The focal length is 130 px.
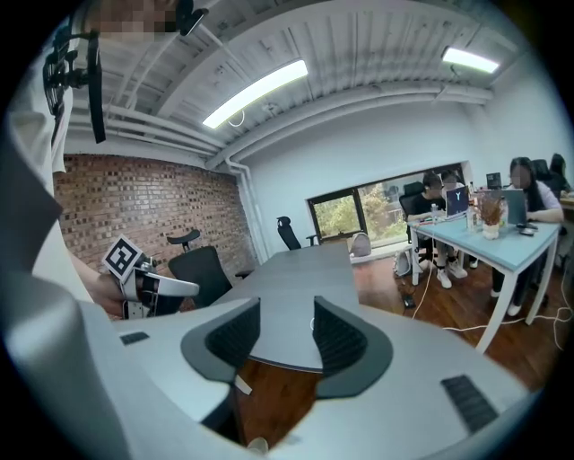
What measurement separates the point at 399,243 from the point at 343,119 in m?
2.49

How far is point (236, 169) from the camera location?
7.741 ft

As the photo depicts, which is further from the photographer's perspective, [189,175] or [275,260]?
[189,175]

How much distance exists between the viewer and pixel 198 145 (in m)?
1.65

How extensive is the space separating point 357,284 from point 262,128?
8.491 ft

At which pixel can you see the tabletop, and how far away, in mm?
(288, 288), 717 mm

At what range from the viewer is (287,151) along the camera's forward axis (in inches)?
91.68

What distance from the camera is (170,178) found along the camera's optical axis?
1.47 metres

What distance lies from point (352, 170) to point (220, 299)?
2.51 m

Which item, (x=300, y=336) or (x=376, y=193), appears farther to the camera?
(x=376, y=193)

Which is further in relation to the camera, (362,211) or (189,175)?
(362,211)

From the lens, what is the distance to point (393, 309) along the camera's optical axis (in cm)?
99.7

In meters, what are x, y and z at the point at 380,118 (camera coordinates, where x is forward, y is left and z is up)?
(1.737, -1.682, 2.010)

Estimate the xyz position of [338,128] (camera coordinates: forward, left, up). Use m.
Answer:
(1.996, -0.908, 1.807)

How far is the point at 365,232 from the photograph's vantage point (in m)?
2.30

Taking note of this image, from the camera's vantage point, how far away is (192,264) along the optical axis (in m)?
1.07

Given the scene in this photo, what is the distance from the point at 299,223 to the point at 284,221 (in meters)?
0.61

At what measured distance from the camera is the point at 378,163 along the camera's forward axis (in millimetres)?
1939
